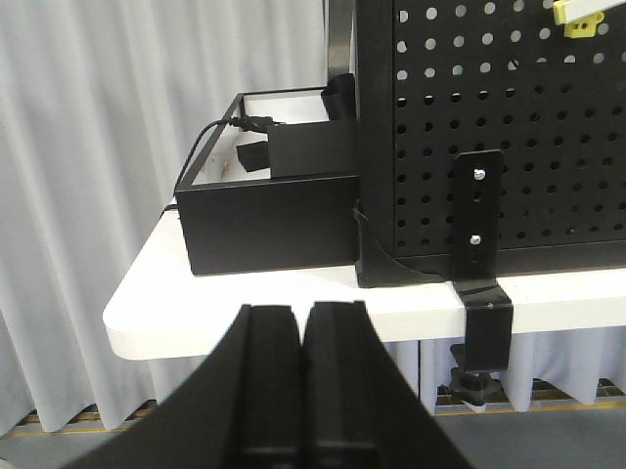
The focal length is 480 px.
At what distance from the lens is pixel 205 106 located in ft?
3.414

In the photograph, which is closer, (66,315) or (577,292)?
(577,292)

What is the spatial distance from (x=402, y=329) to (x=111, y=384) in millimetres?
1190

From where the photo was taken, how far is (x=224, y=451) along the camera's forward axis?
6.0 centimetres

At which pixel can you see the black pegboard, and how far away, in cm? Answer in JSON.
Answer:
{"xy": [509, 128], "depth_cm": 29.8}

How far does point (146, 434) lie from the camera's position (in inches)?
2.50

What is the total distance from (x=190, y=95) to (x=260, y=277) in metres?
0.757

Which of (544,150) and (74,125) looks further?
(74,125)

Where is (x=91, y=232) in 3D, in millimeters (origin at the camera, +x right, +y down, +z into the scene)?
(-500, 43, 1145)

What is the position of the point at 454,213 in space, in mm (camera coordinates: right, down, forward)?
(99, 0, 316)

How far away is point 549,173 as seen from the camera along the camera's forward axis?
30.9 centimetres

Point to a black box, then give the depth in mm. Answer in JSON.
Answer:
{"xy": [264, 219], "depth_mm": 358}

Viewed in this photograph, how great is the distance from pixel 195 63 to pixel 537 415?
1.231 m

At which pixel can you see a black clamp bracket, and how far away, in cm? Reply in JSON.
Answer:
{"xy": [480, 253], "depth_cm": 32.8}

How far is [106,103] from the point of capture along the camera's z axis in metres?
1.017

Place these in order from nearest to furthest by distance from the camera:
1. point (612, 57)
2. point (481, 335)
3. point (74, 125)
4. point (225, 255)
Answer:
point (612, 57)
point (481, 335)
point (225, 255)
point (74, 125)

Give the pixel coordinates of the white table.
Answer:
(294, 304)

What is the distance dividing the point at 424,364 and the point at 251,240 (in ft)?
3.268

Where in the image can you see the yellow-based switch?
[584, 13]

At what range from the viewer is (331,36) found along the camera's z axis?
753mm

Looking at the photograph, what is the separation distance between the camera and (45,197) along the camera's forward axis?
3.534 ft

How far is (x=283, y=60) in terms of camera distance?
997mm
